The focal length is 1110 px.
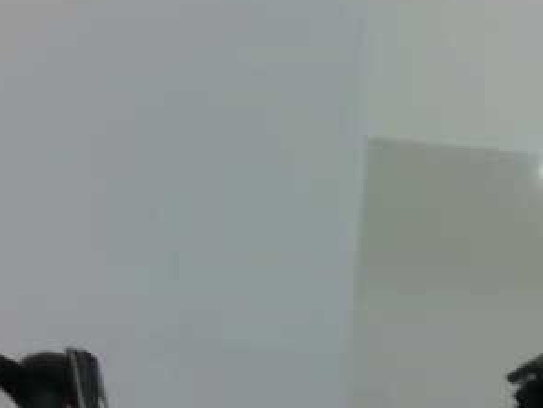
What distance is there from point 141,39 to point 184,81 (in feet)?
0.18

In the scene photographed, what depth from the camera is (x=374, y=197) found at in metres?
1.98

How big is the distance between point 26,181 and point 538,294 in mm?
1225

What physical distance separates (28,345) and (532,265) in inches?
49.81

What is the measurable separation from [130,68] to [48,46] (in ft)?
0.23

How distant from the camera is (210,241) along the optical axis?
0.90 m

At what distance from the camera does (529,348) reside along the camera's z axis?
1.88 meters

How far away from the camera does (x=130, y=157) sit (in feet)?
3.01

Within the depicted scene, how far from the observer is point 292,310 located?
879 millimetres

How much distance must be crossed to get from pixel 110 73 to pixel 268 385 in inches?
11.73

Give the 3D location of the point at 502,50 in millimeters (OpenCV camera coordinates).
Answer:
(443, -297, 2118)

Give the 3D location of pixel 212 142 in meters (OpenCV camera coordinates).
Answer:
(-0.049, -0.051, 0.931)

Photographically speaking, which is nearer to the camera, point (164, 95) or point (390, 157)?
point (164, 95)

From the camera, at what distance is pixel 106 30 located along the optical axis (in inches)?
37.87

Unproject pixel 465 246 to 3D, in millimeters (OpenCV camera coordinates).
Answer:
(343, 76, 1948)

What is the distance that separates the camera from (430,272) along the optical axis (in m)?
1.93

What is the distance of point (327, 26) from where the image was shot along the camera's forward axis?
990 mm

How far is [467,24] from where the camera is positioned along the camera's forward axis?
213.9 centimetres

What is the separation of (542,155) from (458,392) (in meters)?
0.48

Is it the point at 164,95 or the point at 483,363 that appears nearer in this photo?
the point at 164,95

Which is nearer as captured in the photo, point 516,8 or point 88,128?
point 88,128
